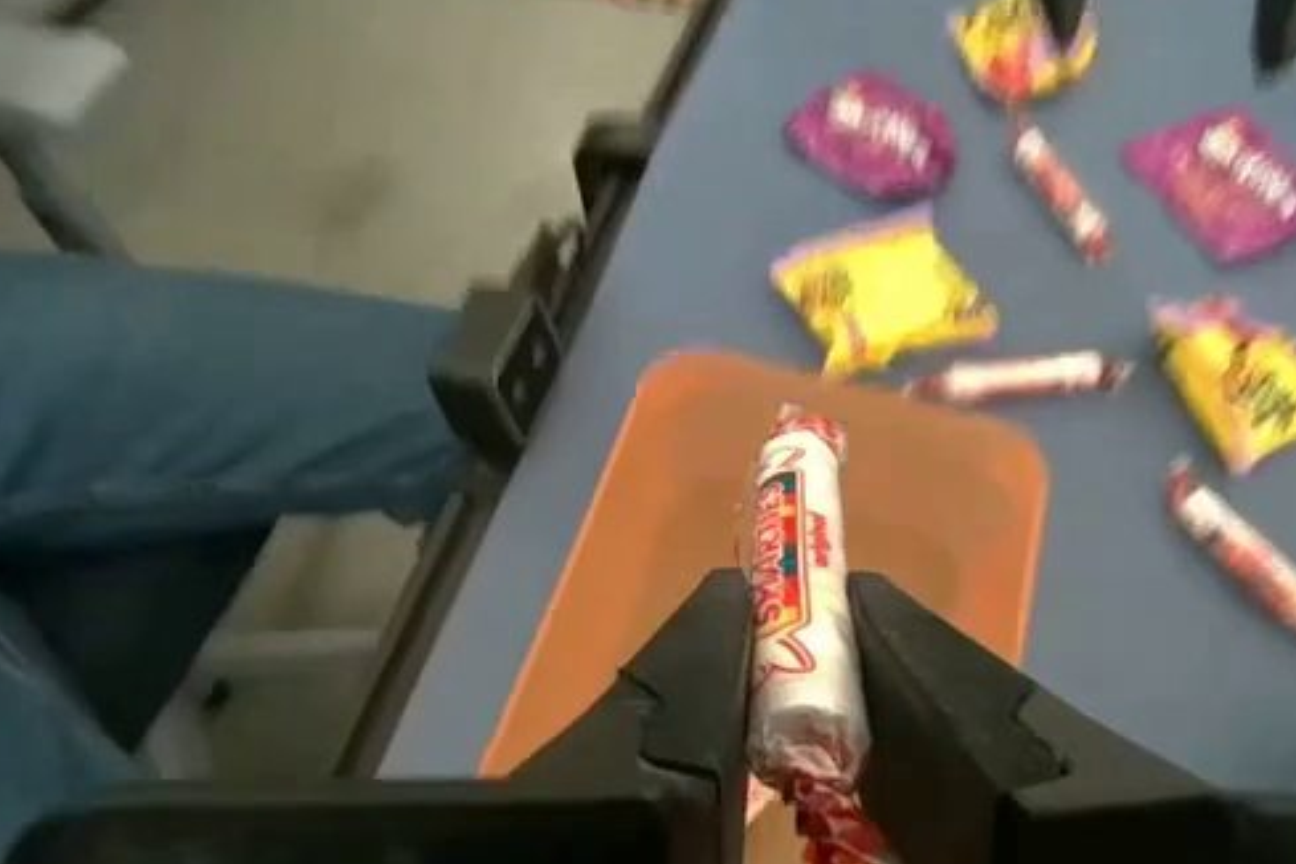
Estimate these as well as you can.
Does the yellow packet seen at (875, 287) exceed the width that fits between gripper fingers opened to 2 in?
Yep
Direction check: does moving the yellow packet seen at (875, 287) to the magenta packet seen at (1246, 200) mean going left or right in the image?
Right
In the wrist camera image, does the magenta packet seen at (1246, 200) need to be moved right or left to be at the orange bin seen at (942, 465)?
Left
